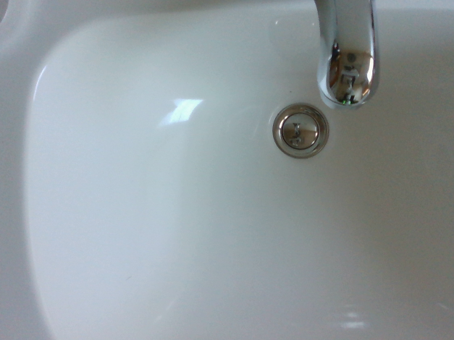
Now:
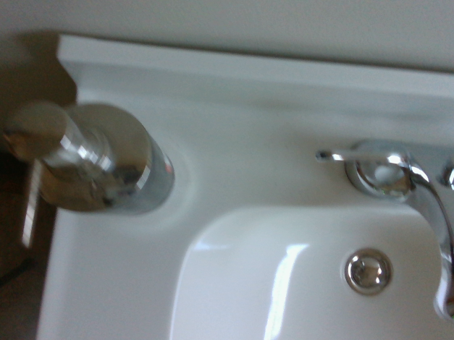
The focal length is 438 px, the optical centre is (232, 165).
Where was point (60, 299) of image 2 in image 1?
out of view
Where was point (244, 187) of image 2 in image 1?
out of view
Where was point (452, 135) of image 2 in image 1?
out of view
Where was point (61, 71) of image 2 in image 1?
out of view
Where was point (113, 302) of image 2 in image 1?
out of view
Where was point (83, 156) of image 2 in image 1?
out of view
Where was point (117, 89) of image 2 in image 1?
out of view
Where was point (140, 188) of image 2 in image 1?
out of view
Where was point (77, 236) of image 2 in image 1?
out of view
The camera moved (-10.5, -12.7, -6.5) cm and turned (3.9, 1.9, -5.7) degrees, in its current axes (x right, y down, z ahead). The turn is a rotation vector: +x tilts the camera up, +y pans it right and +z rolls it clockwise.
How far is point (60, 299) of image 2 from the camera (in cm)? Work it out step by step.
Match in image 1: out of view, so can't triangulate
Estimated depth ~ 35.2 cm
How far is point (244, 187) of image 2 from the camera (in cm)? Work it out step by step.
Match in image 1: out of view, so can't triangulate
Estimated depth ~ 37.0 cm
